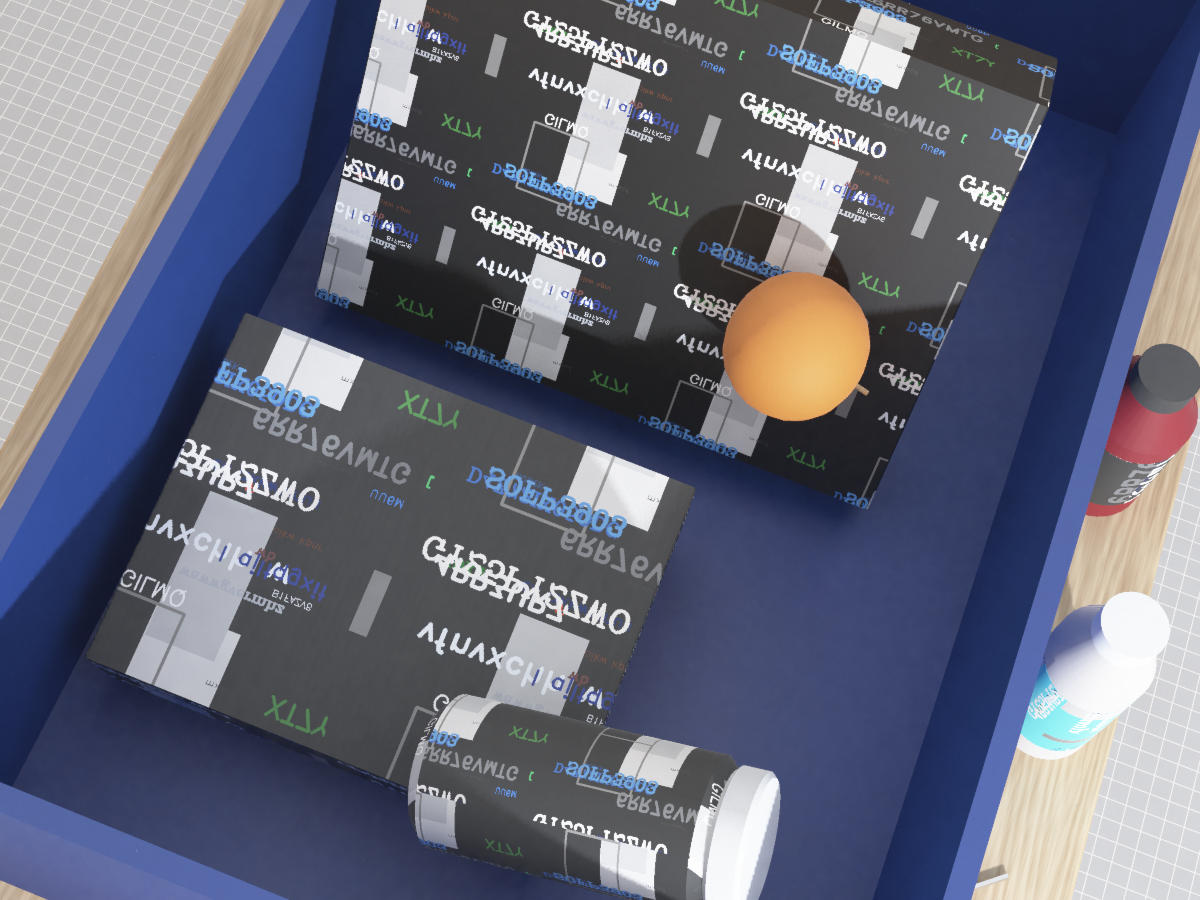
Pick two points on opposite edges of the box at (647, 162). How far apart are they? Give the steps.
Actual span ≈ 28.9 cm
Opposite edges: (368, 54), (967, 286)
Span in the image = √((967 − 368)² + (286 − 54)²) = 642 px
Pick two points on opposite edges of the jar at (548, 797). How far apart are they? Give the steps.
Actual span ≈ 14.7 cm
Opposite edges: (412, 766), (772, 849)
Span in the image = √((772 − 412)² + (849 − 766)²) = 369 px
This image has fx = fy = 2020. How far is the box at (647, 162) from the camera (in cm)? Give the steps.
Depth = focal length × actual span / span in the image = 2020 × 28.9 / 642 = 90.9 cm
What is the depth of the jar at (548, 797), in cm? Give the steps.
Depth = focal length × actual span / span in the image = 2020 × 14.7 / 369 = 80.5 cm
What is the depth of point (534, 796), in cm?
78.9
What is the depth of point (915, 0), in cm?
107.7
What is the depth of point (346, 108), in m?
1.029
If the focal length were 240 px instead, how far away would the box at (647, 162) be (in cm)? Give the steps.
Depth = focal length × actual span / span in the image = 240 × 28.9 / 642 = 10.8 cm
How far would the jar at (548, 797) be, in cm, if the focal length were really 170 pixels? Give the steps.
Depth = focal length × actual span / span in the image = 170 × 14.7 / 369 = 6.8 cm
